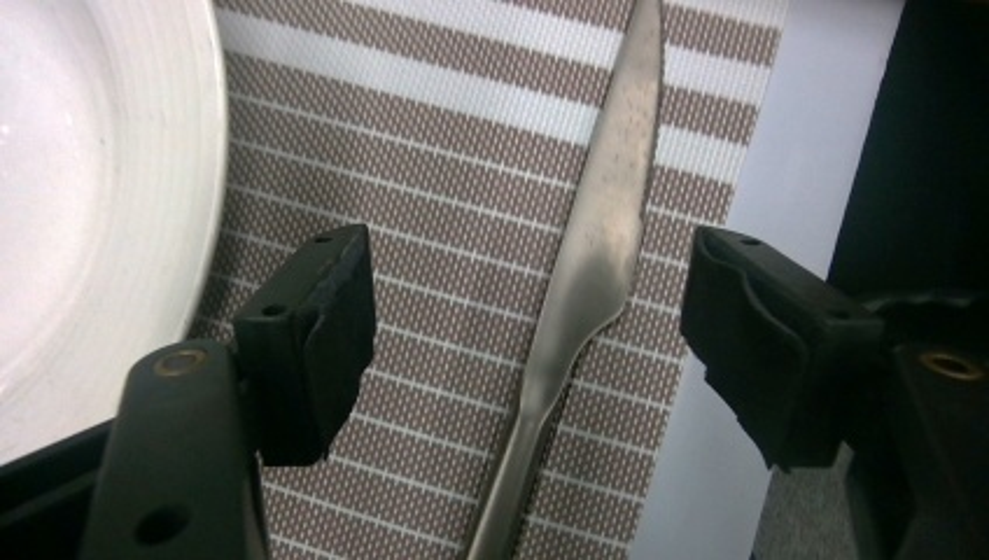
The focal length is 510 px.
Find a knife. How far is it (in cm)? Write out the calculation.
Position in the image: (607, 234)
Edge pixels: (552, 276), (626, 298)
Apparent size = √((626 - 552)² + (298 - 276)²) = 77 px
Real size ≈ 2.1 cm
Depth = focal length · real size / apparent size = 510 · 2.1 / 77 = 13.9 cm
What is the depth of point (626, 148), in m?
0.139
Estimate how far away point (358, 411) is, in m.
0.141
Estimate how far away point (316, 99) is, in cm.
14.5
